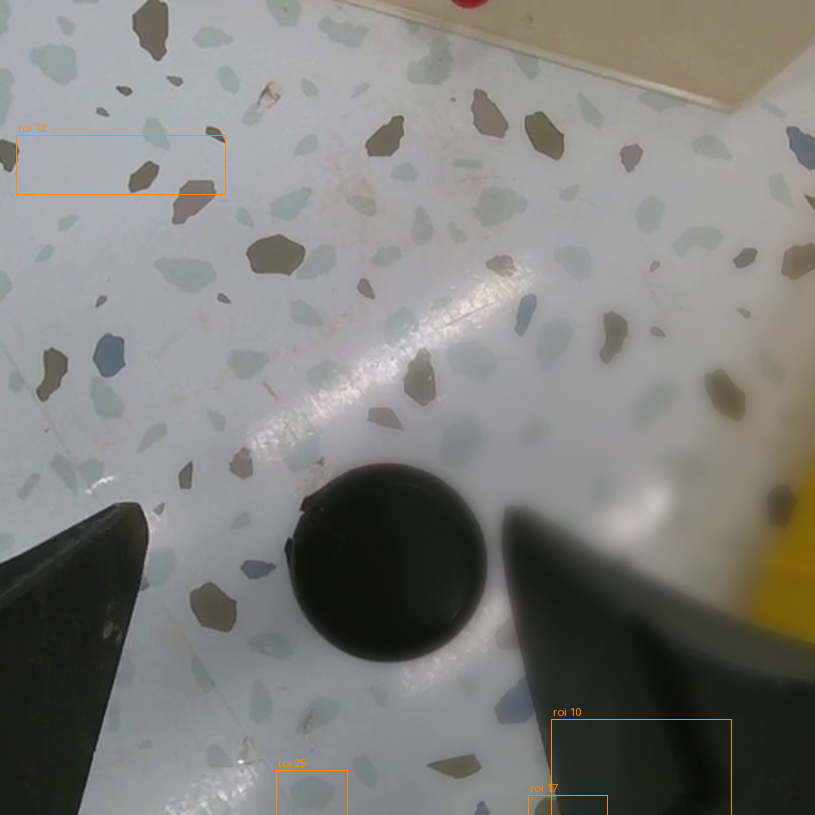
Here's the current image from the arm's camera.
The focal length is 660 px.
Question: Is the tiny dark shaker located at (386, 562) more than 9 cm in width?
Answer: Nope.

